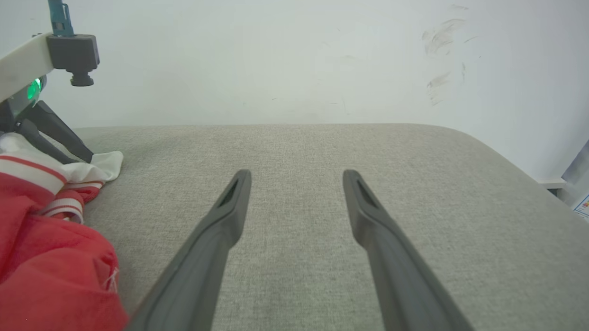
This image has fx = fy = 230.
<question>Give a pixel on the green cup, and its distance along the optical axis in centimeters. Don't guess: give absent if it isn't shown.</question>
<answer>absent</answer>
